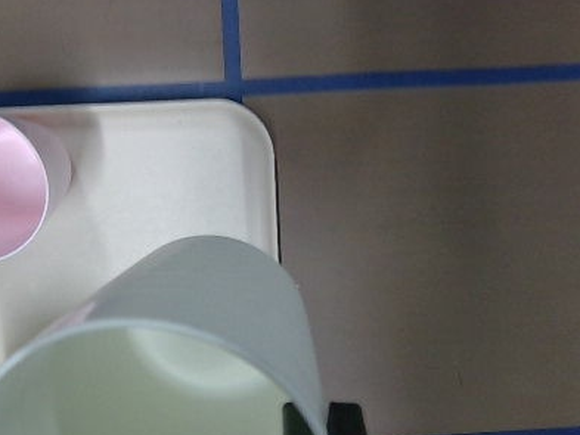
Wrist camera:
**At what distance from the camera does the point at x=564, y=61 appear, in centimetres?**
41.7cm.

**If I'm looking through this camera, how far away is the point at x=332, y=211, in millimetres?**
428mm.

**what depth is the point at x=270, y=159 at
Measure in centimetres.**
41.3cm.

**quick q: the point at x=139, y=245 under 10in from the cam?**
No.

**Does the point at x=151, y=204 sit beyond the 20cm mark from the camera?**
Yes.

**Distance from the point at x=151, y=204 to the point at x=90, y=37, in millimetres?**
105mm.

